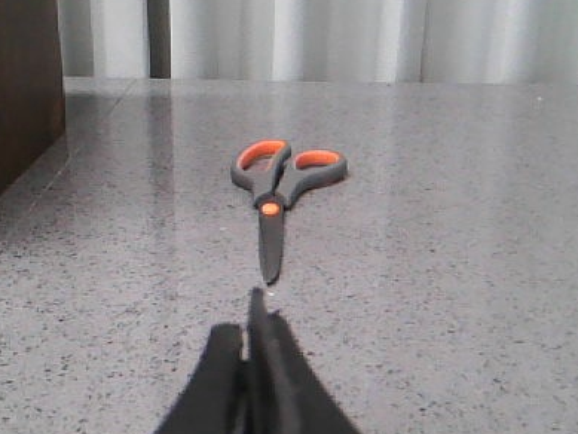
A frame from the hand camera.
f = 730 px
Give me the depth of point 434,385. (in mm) I'd say 295 millimeters.
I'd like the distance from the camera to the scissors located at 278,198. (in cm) Around 44.9 centimeters.
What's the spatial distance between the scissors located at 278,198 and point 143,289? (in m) Somewhere around 0.125 meters.
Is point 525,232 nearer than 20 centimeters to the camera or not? no
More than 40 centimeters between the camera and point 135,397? no
